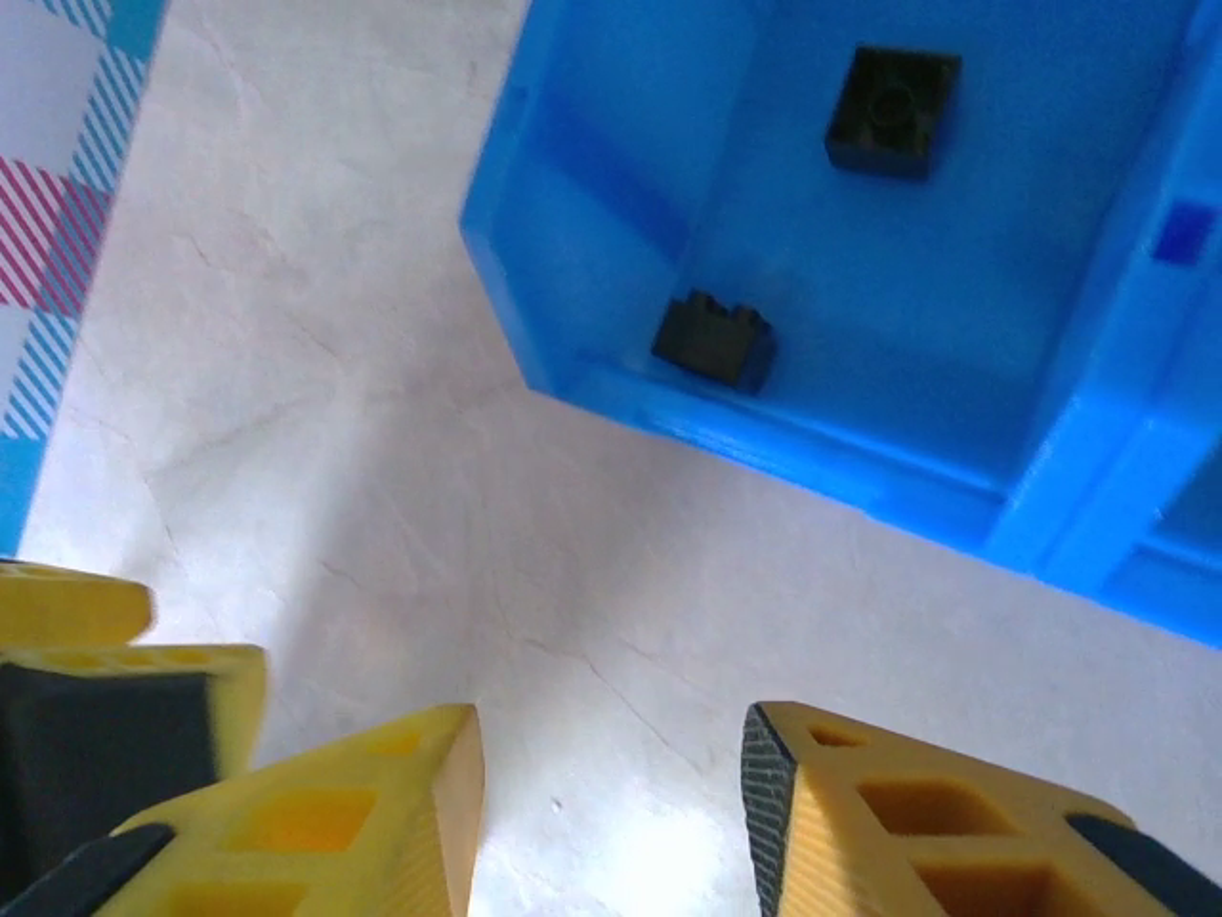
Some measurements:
Which border of the frame, left or right, lies furthest from the blue bin at pixel (978,352)? Answer: Left.
After spinning the image half a turn, is the small black cube at pixel (888,115) on the right-hand side? Answer: No.
Were the blue bin at pixel (978,352) exchanged with an item placed at the very middle of the picture, in which direction, right or left, would the item be carried? Answer: Right.
